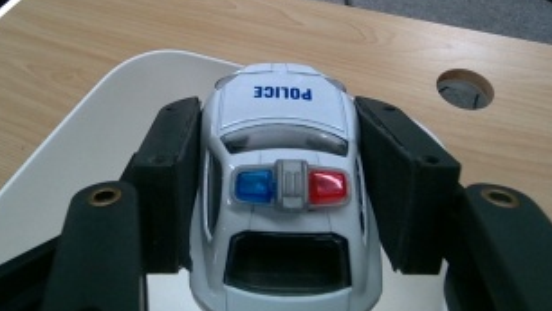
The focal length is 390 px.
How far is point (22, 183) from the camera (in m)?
0.183
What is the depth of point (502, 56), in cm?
38.5
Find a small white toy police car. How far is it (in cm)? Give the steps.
Pixel: (284, 237)
Endpoints: (199, 193), (365, 193)
Size in pixels = 365 - 199 = 166 px
Physical size ≈ 3.5 cm
Distance from the camera = focal length · physical size / size in pixels = 390 · 3.5 / 166 = 8.2 cm
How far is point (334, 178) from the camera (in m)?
0.078
